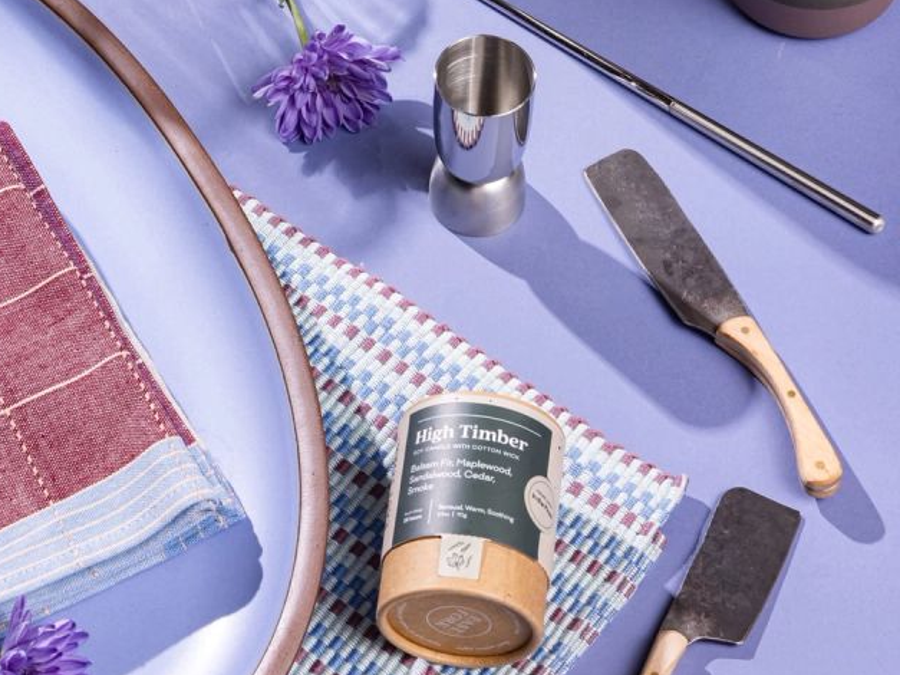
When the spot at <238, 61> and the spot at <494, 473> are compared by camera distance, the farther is the spot at <238, 61>.
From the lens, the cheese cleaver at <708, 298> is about 118.0 centimetres away.
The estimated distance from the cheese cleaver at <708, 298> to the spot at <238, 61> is 21.9 centimetres.
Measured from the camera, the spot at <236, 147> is 123.0 centimetres away.
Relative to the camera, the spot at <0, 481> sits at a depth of 107.3 centimetres.
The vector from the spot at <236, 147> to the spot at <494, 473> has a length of 22.0 centimetres.
